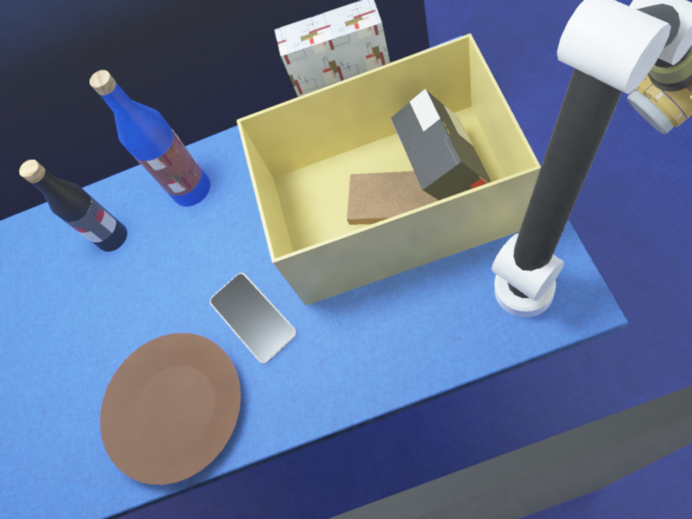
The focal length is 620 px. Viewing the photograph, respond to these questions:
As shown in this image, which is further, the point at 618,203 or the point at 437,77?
the point at 618,203

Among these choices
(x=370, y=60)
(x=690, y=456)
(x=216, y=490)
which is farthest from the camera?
(x=216, y=490)

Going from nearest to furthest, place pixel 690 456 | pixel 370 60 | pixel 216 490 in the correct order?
pixel 370 60 < pixel 690 456 < pixel 216 490

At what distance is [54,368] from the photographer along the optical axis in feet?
3.402

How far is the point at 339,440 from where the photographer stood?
172.4 centimetres

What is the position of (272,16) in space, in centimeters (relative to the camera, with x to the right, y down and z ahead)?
(-15.5, -51.5, 130.3)

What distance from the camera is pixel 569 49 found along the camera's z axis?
0.561 meters

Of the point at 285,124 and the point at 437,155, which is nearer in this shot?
the point at 437,155

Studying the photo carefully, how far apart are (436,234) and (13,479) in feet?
2.498

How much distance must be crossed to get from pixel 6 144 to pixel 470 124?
1.023 metres

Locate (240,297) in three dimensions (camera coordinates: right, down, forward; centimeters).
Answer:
(-17.4, 6.3, 101.1)

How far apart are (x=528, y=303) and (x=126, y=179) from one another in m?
0.772

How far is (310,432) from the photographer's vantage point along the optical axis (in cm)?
90.3

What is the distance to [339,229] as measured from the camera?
103.1 cm

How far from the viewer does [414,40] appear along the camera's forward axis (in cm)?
148.7

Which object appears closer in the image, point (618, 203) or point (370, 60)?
point (370, 60)

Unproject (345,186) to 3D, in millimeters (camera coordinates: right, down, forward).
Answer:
(-1, -126, 1065)

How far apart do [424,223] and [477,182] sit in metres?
0.125

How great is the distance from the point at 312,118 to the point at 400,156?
17.1cm

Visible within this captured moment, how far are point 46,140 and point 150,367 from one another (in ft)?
2.324

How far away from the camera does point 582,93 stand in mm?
587

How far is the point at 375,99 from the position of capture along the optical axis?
997 millimetres

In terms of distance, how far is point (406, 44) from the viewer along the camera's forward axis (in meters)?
1.492
